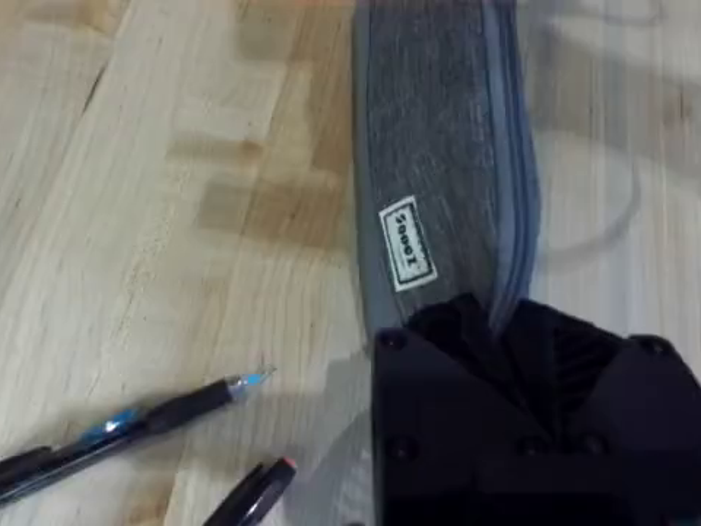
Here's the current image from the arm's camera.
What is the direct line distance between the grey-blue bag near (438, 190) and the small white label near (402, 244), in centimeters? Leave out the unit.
3
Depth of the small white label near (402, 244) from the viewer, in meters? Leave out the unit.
0.22
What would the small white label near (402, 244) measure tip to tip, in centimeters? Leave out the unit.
4
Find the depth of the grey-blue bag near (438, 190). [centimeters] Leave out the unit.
21
